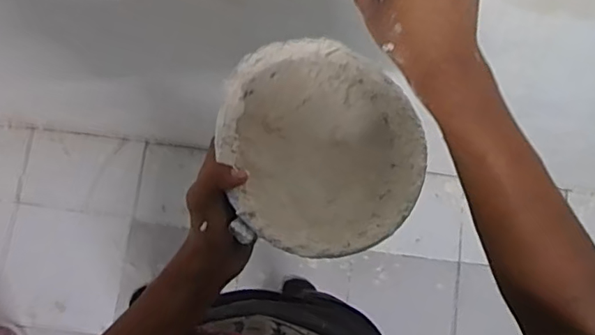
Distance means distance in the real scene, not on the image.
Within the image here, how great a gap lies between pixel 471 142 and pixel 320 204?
201 mm

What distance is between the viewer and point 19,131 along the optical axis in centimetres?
137.1

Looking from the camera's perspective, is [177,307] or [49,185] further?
[49,185]

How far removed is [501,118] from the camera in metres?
0.37

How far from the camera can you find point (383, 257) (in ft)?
4.62

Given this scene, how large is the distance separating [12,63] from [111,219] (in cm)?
49.8

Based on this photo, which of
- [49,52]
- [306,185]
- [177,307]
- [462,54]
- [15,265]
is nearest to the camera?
[462,54]

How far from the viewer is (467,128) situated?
364 millimetres

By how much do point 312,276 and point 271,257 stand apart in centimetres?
11.4

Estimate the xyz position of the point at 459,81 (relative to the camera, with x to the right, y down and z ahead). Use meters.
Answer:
(0.107, -0.057, 0.357)

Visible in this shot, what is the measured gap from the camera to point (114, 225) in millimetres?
1422

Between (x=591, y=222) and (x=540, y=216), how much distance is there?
1245 millimetres

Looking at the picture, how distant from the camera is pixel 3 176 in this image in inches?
53.65

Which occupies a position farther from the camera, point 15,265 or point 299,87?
point 15,265

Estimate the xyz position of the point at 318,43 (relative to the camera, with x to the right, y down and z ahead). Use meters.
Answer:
(0.019, -0.110, 0.481)

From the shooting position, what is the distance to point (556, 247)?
1.220ft

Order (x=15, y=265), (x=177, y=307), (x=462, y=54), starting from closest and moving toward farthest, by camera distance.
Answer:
(x=462, y=54), (x=177, y=307), (x=15, y=265)

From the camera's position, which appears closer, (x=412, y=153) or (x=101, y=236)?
(x=412, y=153)

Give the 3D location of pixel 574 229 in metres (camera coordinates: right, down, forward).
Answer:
(0.197, 0.044, 0.383)

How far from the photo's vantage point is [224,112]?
1.498 feet

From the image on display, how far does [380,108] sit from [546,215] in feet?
0.69

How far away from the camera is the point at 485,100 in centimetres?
36.4

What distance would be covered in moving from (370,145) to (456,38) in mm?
209
